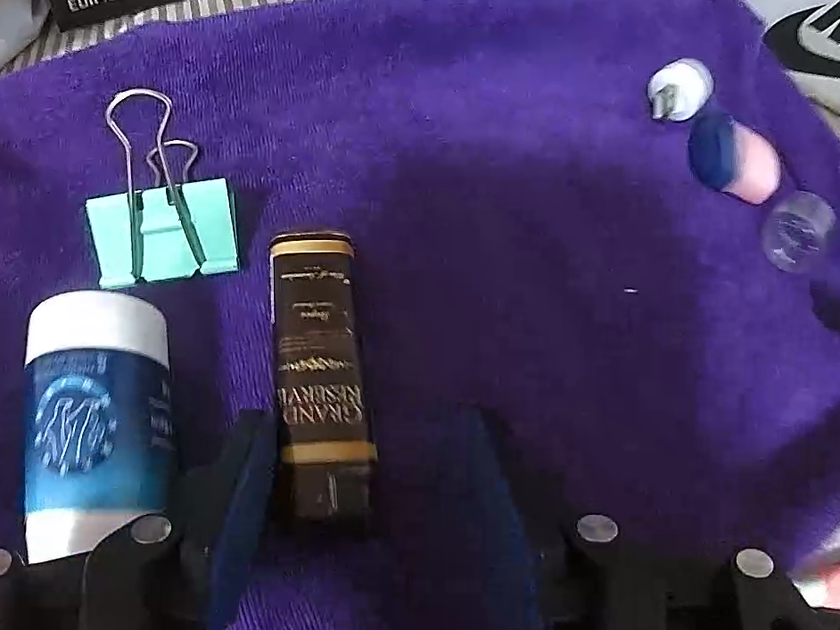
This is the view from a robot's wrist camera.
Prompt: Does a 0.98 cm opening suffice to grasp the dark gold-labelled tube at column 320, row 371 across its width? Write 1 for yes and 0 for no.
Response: 0

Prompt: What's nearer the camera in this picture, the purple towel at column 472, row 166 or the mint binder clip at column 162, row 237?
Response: the mint binder clip

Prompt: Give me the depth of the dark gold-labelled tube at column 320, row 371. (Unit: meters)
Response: roughly 0.131 m

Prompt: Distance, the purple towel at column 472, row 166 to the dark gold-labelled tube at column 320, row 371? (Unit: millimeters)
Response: roughly 89 mm

